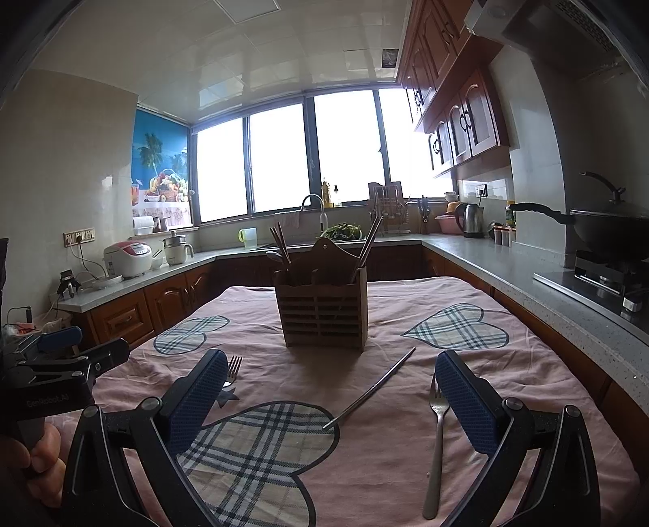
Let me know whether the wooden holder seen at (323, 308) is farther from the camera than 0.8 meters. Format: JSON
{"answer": false}
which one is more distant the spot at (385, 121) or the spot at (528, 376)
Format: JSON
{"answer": "spot at (385, 121)"}
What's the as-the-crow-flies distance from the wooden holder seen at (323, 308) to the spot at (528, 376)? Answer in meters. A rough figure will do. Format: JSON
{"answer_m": 0.3}
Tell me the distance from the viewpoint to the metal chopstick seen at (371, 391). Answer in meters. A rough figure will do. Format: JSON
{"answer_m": 0.3}
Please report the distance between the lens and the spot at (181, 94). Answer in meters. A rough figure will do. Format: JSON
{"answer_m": 1.5}
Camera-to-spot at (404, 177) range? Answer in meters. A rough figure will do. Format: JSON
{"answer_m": 2.1}
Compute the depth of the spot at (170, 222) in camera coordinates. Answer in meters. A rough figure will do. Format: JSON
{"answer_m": 2.0}
